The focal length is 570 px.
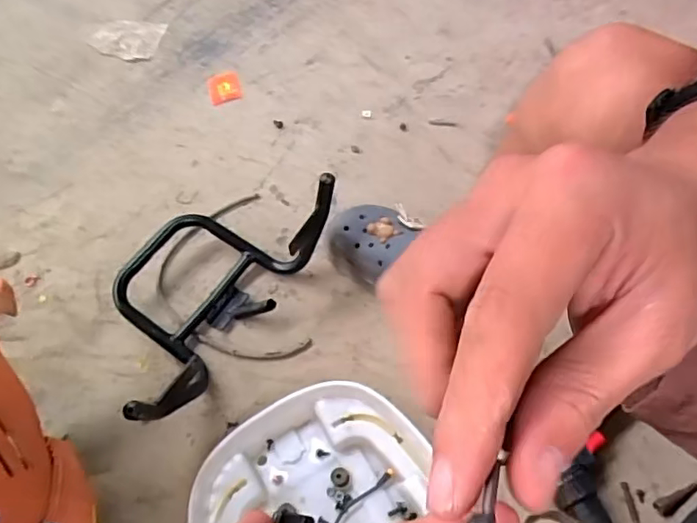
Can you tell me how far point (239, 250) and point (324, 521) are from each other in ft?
1.200

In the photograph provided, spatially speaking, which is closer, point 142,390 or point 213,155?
point 142,390

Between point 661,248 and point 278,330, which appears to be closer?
point 661,248

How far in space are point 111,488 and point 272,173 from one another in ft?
1.578

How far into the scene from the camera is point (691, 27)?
3.121 feet

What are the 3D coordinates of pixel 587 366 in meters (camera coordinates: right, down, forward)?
(0.062, 0.027, 0.142)

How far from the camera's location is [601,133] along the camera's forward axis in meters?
0.304

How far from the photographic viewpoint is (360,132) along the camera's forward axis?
2.982ft

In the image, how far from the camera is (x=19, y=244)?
873mm

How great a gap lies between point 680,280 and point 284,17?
1.071 m

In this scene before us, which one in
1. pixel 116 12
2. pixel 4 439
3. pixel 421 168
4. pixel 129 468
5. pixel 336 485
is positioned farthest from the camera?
pixel 116 12

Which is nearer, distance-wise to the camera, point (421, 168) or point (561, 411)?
point (561, 411)

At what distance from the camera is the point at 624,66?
1.001ft

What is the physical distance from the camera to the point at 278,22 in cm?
108.1

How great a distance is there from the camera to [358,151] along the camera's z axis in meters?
0.888

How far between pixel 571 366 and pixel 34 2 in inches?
54.13

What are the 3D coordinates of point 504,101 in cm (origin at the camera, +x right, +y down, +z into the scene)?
(25.1, -25.7, 89.5)

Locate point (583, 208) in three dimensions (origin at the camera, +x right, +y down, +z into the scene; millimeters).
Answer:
(58, -13, 135)

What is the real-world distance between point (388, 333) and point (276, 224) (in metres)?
0.243

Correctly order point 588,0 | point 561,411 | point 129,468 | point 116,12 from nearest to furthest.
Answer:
point 561,411, point 129,468, point 588,0, point 116,12

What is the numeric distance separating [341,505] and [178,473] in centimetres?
20.0

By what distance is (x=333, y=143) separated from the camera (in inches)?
35.47

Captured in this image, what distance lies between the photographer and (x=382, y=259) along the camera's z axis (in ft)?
2.334
